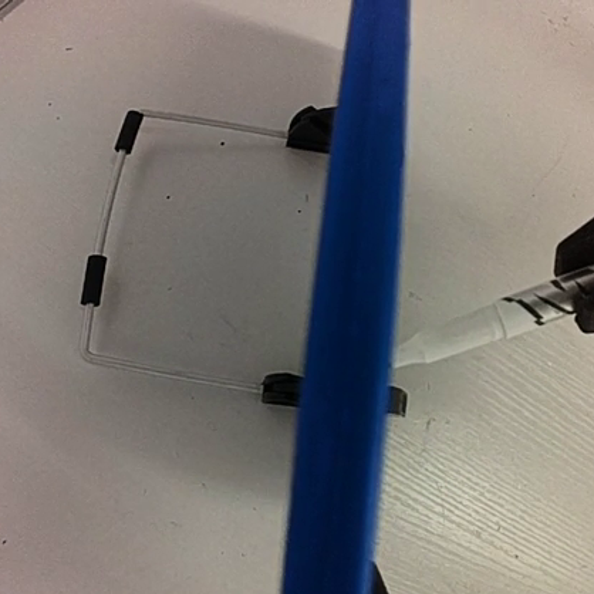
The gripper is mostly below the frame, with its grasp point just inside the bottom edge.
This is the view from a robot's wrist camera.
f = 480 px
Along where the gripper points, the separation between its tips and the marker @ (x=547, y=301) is 4.1 cm.
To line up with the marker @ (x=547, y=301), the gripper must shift right.
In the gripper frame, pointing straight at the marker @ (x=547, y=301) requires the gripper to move up.
